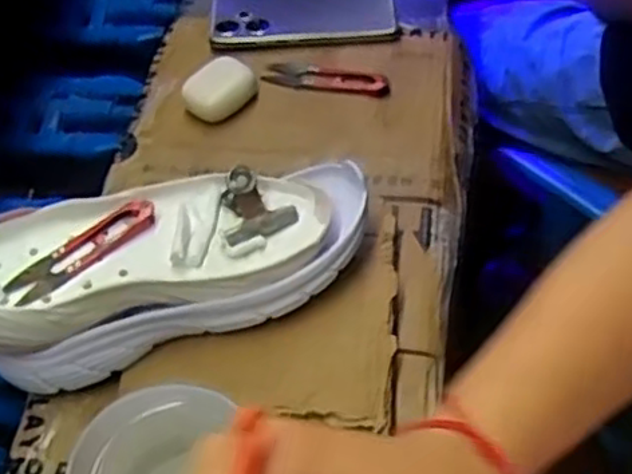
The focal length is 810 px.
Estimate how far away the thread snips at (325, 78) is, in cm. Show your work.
Opposite edges: (263, 72), (389, 88)
Actual span: about 10.5 cm
Apparent span = sqrt((389 - 263)^2 + (88 - 72)^2) = 127 px
Depth = focal length * actual span / apparent span = 810 * 10.5 / 127 = 67.0 cm
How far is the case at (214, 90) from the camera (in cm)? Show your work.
Opposite edges: (188, 114), (250, 67)
Actual span: about 6.2 cm
Apparent span = sqrt((250 - 188)^2 + (114 - 67)^2) = 78 px
Depth = focal length * actual span / apparent span = 810 * 6.2 / 78 = 64.4 cm
